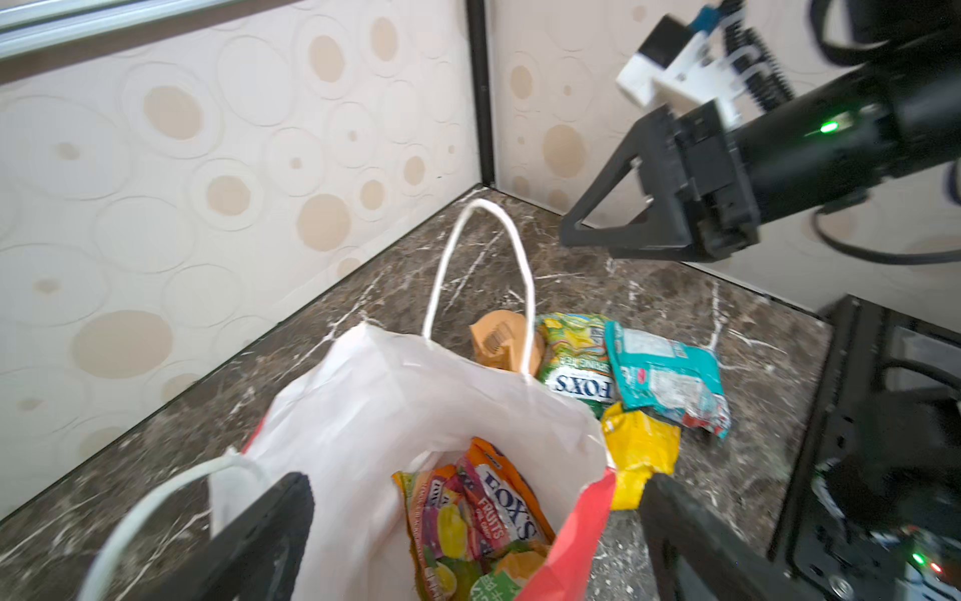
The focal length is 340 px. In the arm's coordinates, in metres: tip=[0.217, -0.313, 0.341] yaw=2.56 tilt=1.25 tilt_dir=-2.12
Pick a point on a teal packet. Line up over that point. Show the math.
Teal packet: at (666, 374)
Where the gripper would land: below the image
Gap right in the image ~ 0.210 m
Gap up in the image ~ 0.196 m
Image right, in the arm's axes = (cos(yaw), sin(yaw)) = (cos(2.56), sin(2.56)) = (-0.836, 0.549)
Image up, in the arm's axes = (-sin(yaw), cos(yaw)) = (-0.549, -0.836)
Move = gap right * image right + gap up * image up = 0.210 * (-0.836, 0.549) + 0.196 * (-0.549, -0.836) = (-0.283, -0.049) m
Goal = tip + move = (0.217, -0.313) + (-0.283, -0.049) = (-0.066, -0.362) m
Length of the move = sqrt((-0.283)**2 + (-0.049)**2) = 0.287 m
Lined up to begin with (within 0.02 m)? 0.287 >= 0.02, so no
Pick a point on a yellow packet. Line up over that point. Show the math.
Yellow packet: at (639, 452)
Where the gripper would land: below the image
Gap right in the image ~ 0.146 m
Gap up in the image ~ 0.108 m
Image right, in the arm's axes = (cos(yaw), sin(yaw)) = (cos(2.56), sin(2.56)) = (-0.836, 0.549)
Image up, in the arm's axes = (-sin(yaw), cos(yaw)) = (-0.549, -0.836)
Move = gap right * image right + gap up * image up = 0.146 * (-0.836, 0.549) + 0.108 * (-0.549, -0.836) = (-0.181, -0.010) m
Goal = tip + move = (0.217, -0.313) + (-0.181, -0.010) = (0.036, -0.323) m
Length of the move = sqrt((-0.181)**2 + (-0.010)**2) = 0.181 m
Lined up to begin with (within 0.02 m)? 0.181 >= 0.02, so no
